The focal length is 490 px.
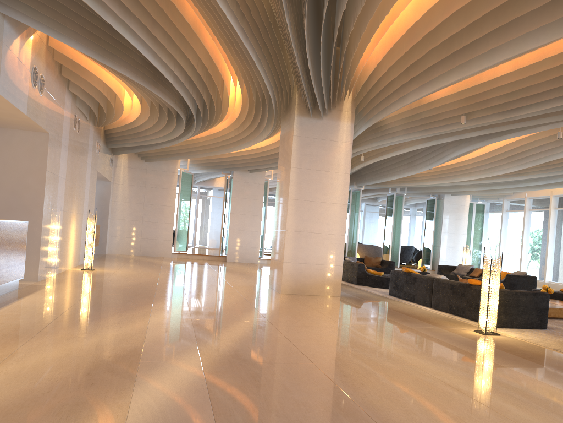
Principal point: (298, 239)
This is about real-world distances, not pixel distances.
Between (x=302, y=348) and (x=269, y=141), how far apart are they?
1089 centimetres

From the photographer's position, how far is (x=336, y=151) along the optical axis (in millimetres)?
9841

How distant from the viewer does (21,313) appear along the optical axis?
562cm

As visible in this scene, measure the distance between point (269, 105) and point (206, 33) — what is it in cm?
421

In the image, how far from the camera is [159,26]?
21.8 ft

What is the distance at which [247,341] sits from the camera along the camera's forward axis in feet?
16.8

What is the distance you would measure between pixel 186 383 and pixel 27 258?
6328mm

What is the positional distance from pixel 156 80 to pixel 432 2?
5.01m

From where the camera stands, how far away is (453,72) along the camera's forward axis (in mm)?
6905

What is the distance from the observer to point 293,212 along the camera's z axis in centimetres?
964

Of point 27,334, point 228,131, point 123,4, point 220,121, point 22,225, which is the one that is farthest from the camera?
point 228,131

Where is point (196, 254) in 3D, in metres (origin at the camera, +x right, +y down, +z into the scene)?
(-3.96, 0.58, 18.86)

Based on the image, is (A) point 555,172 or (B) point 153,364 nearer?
(B) point 153,364

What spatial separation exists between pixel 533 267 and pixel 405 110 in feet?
40.5

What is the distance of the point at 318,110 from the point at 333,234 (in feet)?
8.20

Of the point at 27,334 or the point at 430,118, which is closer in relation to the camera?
the point at 27,334

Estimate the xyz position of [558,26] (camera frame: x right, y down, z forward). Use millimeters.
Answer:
(2826, -2317, 5300)

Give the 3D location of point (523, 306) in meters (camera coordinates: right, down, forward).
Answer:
(3.39, 1.01, 7.36)

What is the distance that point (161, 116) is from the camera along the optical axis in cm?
1275

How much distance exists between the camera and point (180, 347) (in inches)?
181

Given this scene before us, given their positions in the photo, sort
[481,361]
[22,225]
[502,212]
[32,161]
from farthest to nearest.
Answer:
[502,212], [32,161], [22,225], [481,361]

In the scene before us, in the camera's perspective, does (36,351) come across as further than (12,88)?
No

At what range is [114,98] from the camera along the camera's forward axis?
11392 mm
